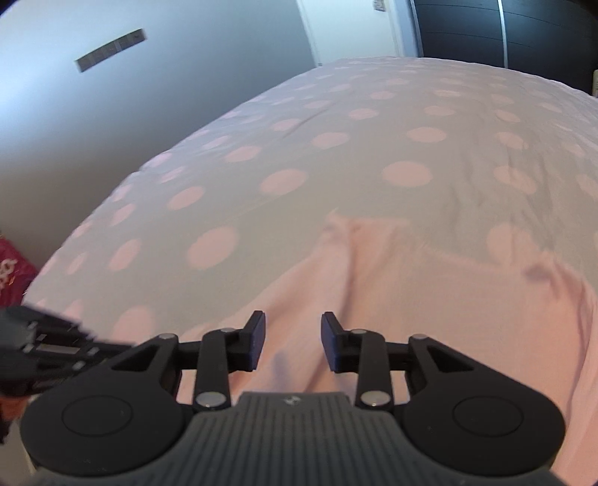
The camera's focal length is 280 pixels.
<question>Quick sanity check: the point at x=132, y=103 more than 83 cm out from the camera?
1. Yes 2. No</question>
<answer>1</answer>
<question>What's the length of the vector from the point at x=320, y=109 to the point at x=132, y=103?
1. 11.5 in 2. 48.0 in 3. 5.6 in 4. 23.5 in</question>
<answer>2</answer>
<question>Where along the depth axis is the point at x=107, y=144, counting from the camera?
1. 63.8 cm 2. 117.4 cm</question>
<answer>2</answer>
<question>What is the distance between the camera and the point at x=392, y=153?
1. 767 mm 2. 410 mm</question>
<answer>2</answer>
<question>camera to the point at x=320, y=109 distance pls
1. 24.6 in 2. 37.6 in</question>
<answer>1</answer>
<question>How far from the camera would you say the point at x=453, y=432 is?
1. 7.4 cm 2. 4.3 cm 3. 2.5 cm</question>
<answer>2</answer>
